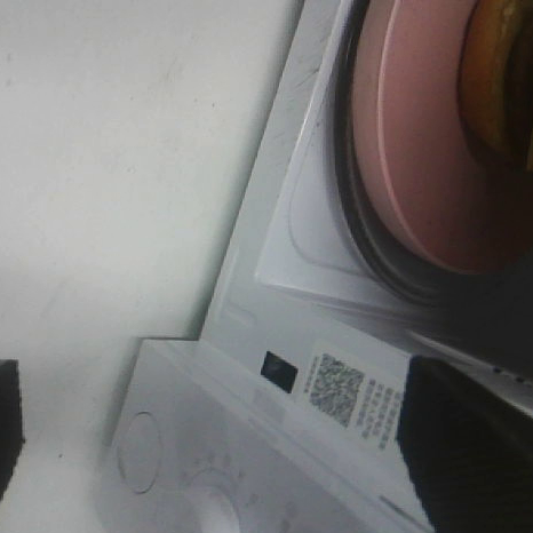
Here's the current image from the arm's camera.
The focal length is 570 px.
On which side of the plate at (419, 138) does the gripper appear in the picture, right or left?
left
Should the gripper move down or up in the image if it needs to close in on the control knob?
down
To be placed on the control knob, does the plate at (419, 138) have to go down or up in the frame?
down
